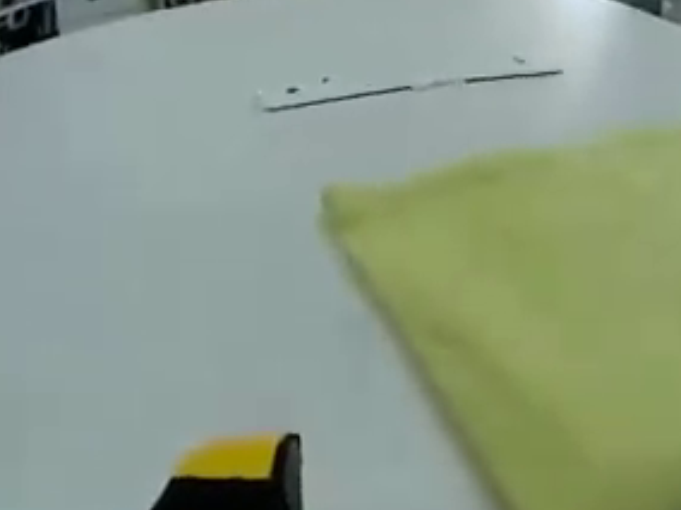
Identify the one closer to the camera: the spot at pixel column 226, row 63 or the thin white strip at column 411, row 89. the thin white strip at column 411, row 89
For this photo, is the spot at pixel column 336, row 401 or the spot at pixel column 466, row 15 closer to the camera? the spot at pixel column 336, row 401
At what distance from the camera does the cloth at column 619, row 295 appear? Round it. 20 centimetres
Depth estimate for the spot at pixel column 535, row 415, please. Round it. 16 centimetres
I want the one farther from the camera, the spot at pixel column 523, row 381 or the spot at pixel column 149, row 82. the spot at pixel column 149, row 82
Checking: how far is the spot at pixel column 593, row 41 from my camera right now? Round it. 54 centimetres
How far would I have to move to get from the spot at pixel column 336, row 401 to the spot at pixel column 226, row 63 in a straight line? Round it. 43 centimetres
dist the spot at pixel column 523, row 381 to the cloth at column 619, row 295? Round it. 7 centimetres
